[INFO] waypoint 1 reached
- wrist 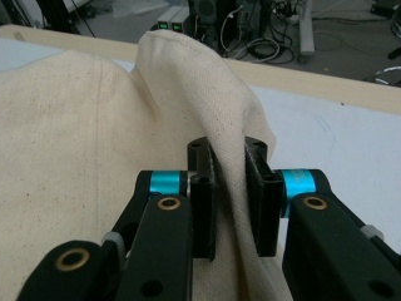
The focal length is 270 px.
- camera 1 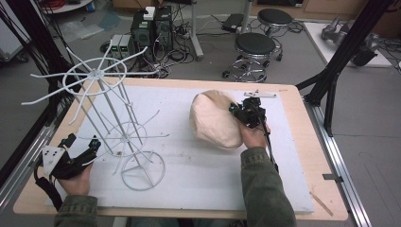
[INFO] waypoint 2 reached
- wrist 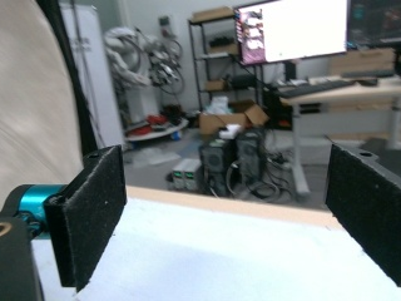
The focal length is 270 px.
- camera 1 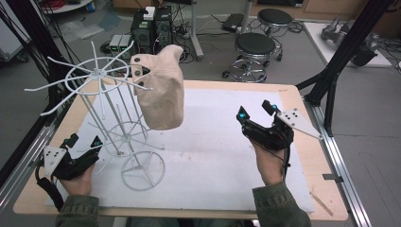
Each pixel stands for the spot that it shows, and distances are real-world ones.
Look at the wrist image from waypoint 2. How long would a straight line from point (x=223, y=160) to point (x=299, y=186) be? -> Around 524 millimeters
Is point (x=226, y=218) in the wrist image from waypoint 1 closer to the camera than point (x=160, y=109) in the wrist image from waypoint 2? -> Yes
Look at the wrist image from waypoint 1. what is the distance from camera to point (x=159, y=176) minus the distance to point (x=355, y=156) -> Around -154 millimeters
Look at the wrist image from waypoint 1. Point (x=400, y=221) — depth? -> Around 200 millimeters
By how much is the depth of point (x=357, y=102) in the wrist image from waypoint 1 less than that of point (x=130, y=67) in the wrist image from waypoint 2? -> 2685 millimeters
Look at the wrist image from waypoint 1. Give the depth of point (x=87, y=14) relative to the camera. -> Around 2249 millimeters
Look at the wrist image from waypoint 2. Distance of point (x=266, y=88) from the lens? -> Around 2849 millimeters
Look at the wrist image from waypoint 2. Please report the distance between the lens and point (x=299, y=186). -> Around 1777 millimeters
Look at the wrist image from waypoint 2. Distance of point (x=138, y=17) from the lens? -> Around 3575 millimeters
